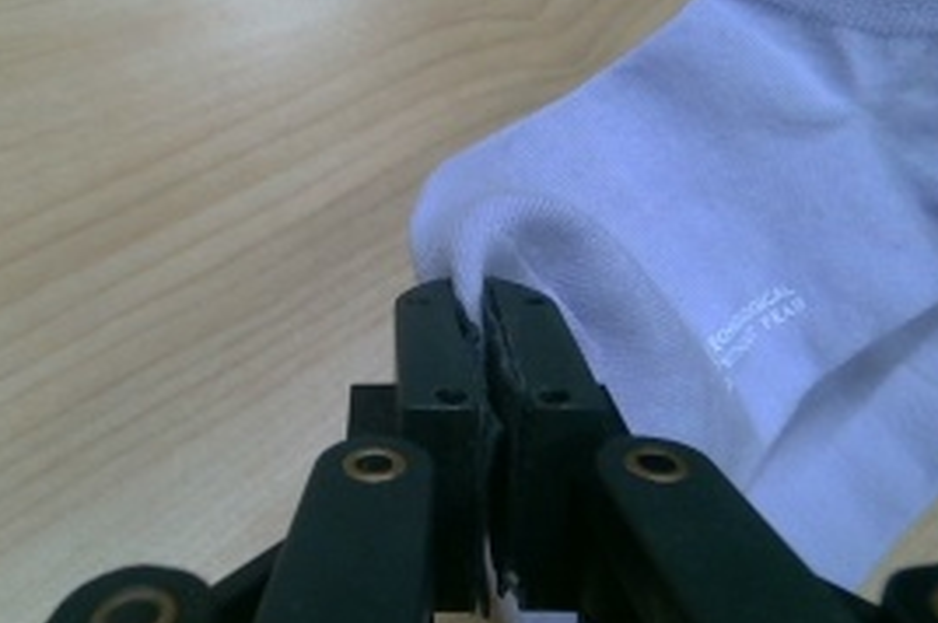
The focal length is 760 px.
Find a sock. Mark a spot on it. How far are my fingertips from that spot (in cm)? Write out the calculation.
Where the fingertips would meet: pixel (453, 351), depth ≈ 11.4 cm
Sock: pixel (778, 183), depth ≈ 16.2 cm
Ahead = object depth - fingertip depth = 16.2 - 11.4 = 4.8 cm
Right of the fingertips ≈ 7.4 cm
Down from the fingertips ≈ -3.3 cm
Total distance = √(ahead² + right² + down²) = √(4.8² + 7.4² + (-3.3)²) = 9.4 cm
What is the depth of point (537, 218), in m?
0.109
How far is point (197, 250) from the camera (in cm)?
19.6
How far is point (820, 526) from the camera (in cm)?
17.6
